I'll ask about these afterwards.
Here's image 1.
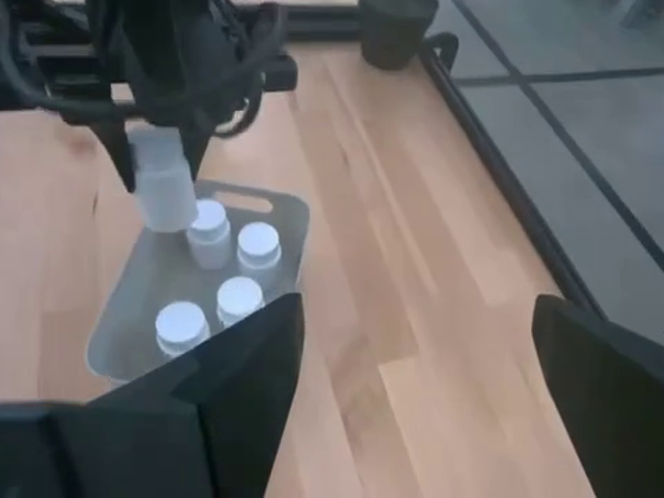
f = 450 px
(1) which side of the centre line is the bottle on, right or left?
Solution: Left.
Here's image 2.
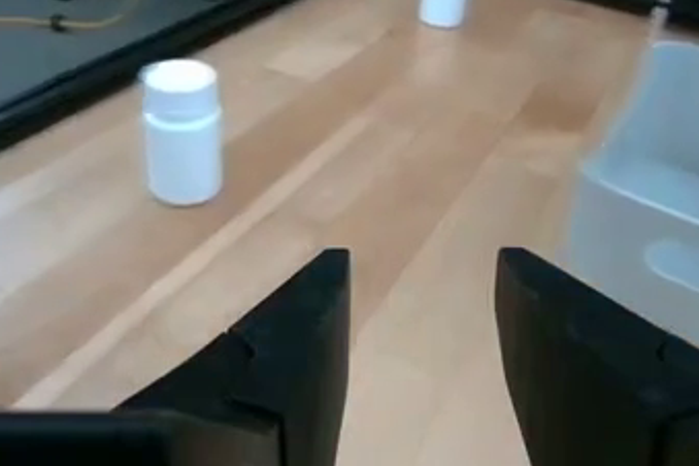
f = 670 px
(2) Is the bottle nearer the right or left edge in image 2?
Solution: Left.
